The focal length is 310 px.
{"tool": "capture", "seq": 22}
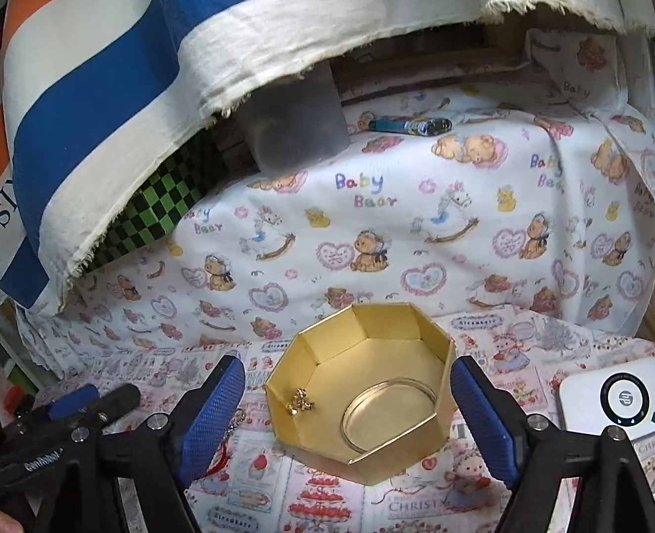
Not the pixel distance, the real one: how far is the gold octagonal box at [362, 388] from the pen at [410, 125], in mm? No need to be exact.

~191 millimeters

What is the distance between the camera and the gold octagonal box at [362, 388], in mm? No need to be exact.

~207 millimeters

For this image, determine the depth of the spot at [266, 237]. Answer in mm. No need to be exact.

~227 millimeters

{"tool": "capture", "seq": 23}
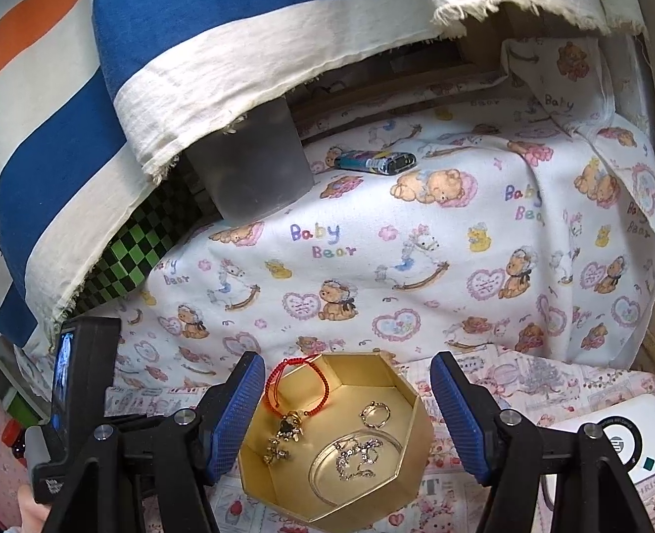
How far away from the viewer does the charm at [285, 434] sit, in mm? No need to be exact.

~202 millimeters

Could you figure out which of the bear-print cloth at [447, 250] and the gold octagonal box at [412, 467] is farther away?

the bear-print cloth

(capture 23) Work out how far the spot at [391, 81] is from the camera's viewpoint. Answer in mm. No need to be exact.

~249 millimeters

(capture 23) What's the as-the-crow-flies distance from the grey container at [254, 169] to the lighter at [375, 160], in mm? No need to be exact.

~79 millimeters

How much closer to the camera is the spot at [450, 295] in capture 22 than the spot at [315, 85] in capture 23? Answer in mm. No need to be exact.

71 millimeters

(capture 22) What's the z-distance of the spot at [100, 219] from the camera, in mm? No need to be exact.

~161 millimeters

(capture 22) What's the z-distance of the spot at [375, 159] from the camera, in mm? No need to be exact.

~181 millimeters

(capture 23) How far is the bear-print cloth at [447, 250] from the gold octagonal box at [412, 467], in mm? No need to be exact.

~126 millimeters

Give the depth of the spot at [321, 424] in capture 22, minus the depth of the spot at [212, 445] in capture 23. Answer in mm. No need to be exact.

128 millimeters

